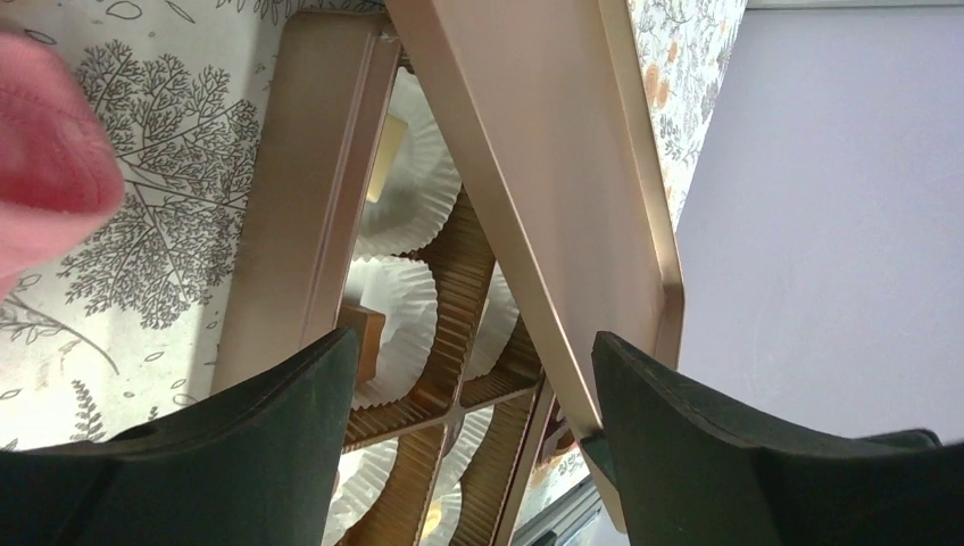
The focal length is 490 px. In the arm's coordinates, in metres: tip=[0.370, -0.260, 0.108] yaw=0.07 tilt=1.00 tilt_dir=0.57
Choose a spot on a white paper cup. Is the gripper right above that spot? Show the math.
White paper cup: pixel (390, 284)
Going straight down, the gripper lands at: (285, 259)
Error right in the image ≈ 0.043 m
Error up in the image ≈ -0.025 m
Image right, in the arm's axes = (cos(yaw), sin(yaw)) = (cos(0.07), sin(0.07)) = (0.998, 0.070)
Image up, in the arm's axes = (-sin(yaw), cos(yaw)) = (-0.070, 0.998)
Move = error right * image right + error up * image up = 0.043 * (0.998, 0.070) + (-0.025) * (-0.070, 0.998) = (0.045, -0.022) m
Target = tip + move = (0.370, -0.260) + (0.045, -0.022) = (0.415, -0.282) m
Distance to move = sqrt(0.045^2 + (-0.022)^2) = 0.050 m
Lined up (within 0.02 m)? 0.050 >= 0.02, so no
